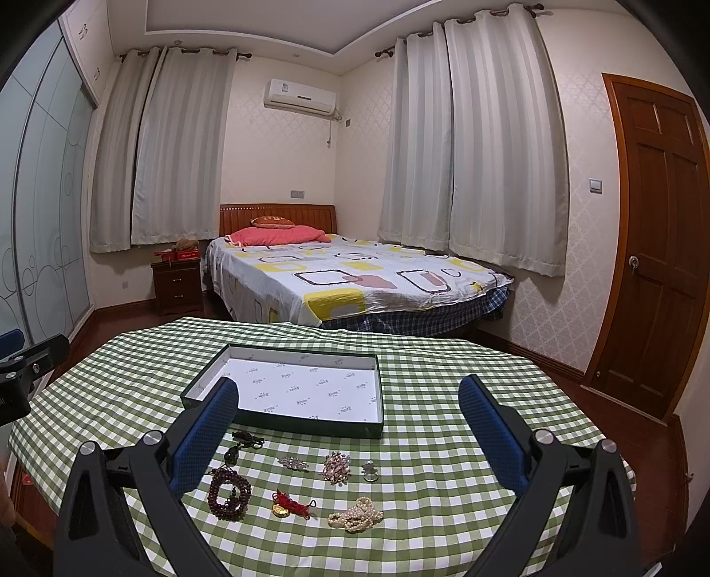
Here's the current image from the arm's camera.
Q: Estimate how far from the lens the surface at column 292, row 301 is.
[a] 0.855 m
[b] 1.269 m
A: a
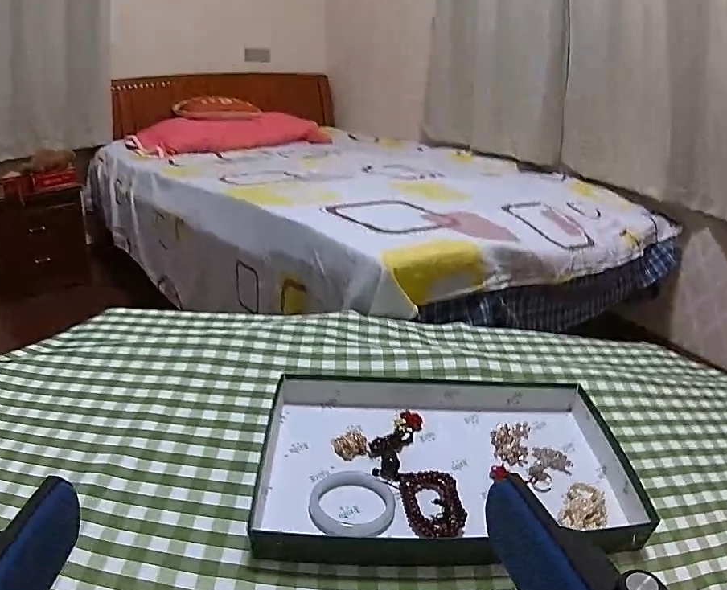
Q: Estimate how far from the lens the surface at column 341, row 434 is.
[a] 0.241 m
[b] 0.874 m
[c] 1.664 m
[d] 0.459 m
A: d
